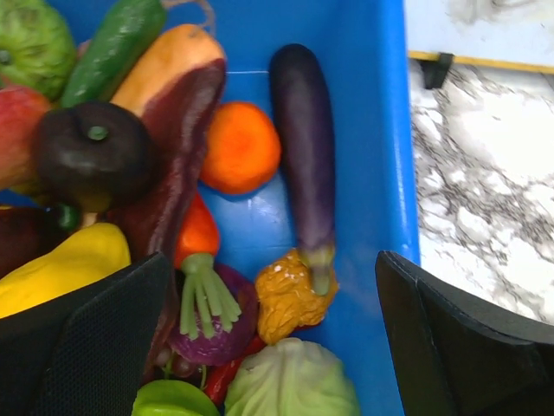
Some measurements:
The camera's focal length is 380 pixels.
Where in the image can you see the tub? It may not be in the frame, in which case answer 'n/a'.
x=387, y=130

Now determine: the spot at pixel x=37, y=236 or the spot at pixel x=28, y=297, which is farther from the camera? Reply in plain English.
The spot at pixel x=37, y=236 is the farther one.

